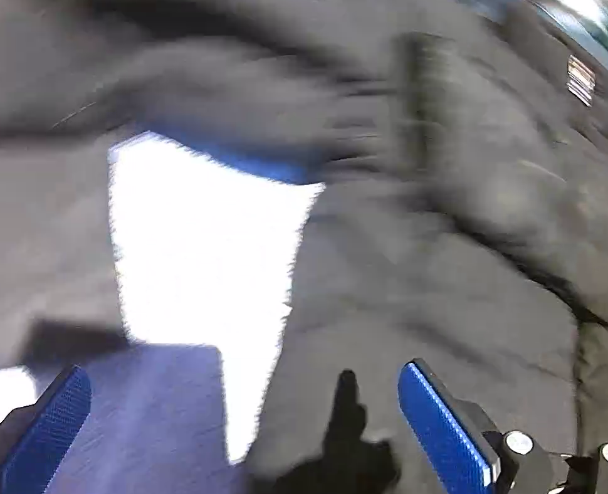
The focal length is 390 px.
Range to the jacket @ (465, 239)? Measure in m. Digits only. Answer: 0.211
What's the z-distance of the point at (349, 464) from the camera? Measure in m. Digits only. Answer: 0.158
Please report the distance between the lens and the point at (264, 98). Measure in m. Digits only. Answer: 0.188
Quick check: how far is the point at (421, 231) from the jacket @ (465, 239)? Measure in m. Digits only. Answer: 0.031
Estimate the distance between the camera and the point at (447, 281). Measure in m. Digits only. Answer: 0.200
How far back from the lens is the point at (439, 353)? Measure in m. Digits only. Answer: 0.192
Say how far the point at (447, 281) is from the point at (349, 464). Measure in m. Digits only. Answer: 0.107
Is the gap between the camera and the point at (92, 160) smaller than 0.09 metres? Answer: no
